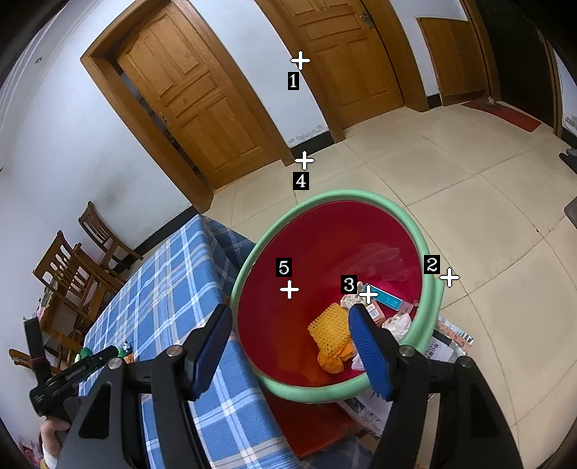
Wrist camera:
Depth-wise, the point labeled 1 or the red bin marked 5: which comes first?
red bin marked 5

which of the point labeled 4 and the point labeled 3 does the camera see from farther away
point labeled 4

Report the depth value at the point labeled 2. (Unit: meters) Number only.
0.613

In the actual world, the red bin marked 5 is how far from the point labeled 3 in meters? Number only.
0.150

